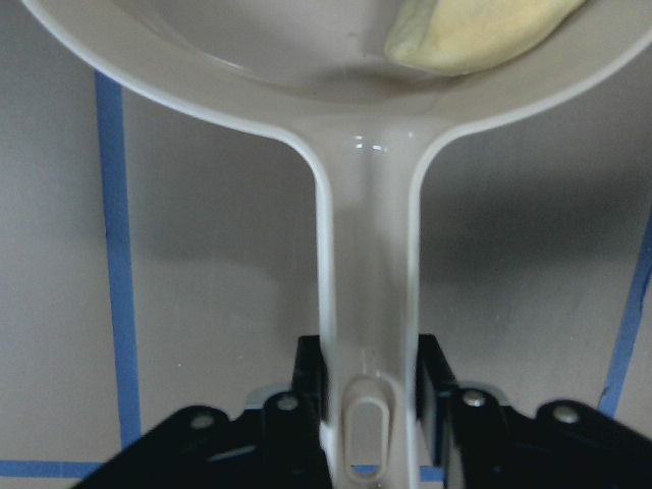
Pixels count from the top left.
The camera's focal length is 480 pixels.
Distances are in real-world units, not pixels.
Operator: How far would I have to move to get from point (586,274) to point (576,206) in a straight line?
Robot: 0.034 m.
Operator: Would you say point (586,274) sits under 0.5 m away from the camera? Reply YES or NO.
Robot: YES.
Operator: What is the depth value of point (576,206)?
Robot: 0.211 m.
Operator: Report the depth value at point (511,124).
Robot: 0.198 m.
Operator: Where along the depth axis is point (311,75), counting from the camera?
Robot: 0.187 m.
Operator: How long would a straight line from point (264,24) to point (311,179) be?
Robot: 0.061 m.
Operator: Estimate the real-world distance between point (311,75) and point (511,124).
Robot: 0.085 m.
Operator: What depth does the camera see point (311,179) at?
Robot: 0.199 m.
